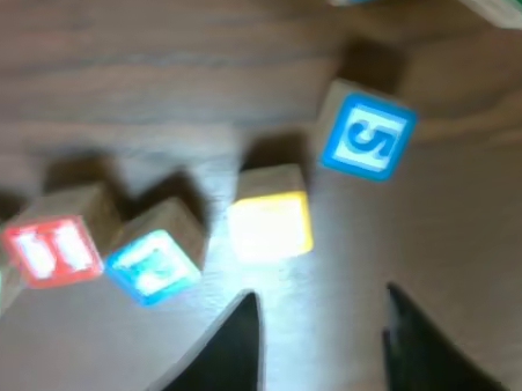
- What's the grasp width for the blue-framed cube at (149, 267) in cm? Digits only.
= 3.1
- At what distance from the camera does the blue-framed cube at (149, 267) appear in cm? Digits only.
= 15.8
